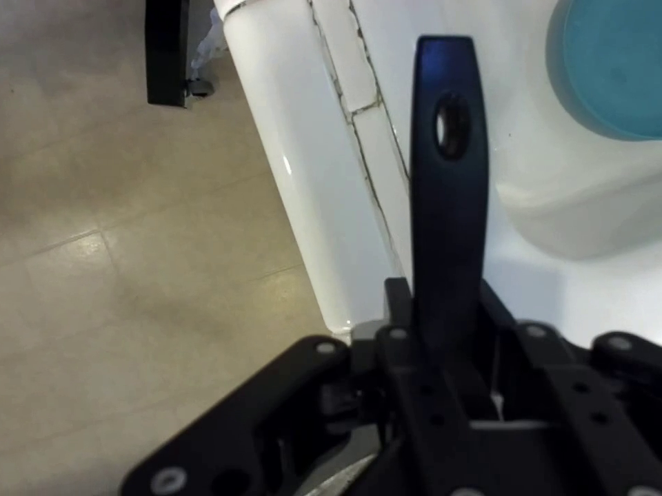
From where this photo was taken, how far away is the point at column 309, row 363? Looks like 11.4 centimetres.
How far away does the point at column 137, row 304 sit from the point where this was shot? Around 129.1 centimetres.
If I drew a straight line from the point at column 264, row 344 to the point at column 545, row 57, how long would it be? ~101.1 centimetres
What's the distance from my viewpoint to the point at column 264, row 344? The camera is 126.4 centimetres from the point at column 264, row 344.
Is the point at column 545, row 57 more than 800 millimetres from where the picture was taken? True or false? false
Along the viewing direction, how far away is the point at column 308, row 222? It's roughly 23.7 centimetres from the lens.
